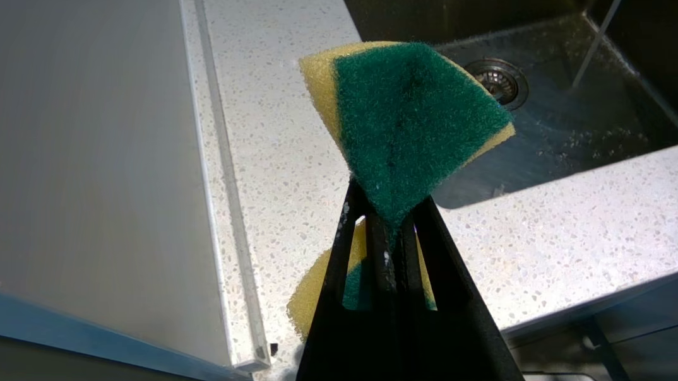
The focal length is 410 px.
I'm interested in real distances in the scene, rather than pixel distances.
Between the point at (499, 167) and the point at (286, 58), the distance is 34.8 cm.
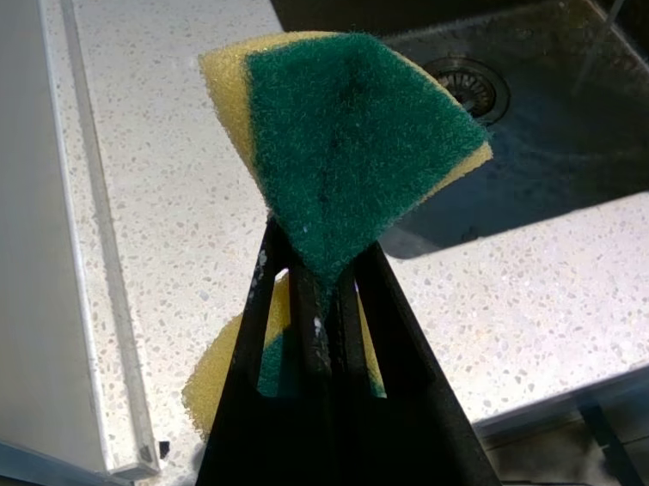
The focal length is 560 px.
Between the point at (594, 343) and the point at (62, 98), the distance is 38.1 cm.
